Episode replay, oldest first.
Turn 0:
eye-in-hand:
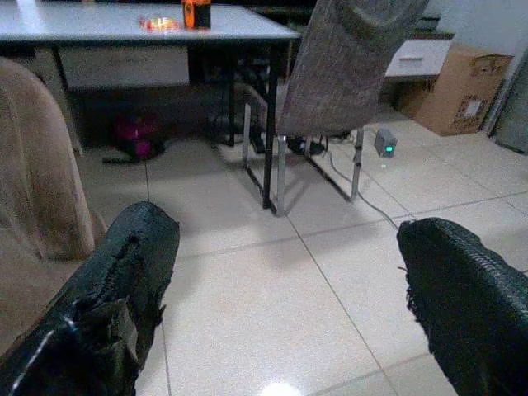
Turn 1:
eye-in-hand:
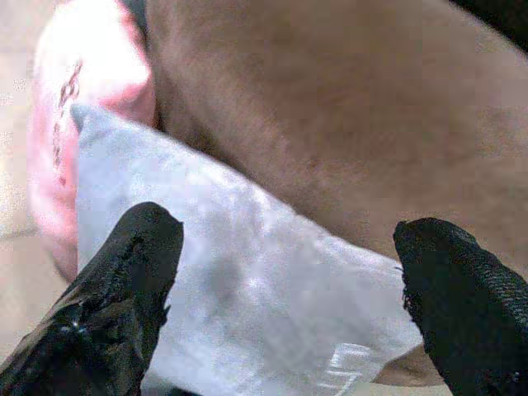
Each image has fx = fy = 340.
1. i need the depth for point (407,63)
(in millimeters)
Approx. 312 mm
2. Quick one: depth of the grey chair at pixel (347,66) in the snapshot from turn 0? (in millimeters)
Approx. 1064 mm
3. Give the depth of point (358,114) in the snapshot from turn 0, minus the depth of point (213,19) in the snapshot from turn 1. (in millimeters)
914 mm
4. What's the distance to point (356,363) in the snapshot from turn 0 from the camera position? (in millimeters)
Approx. 924 mm
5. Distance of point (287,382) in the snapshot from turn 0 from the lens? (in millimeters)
Approx. 877 mm
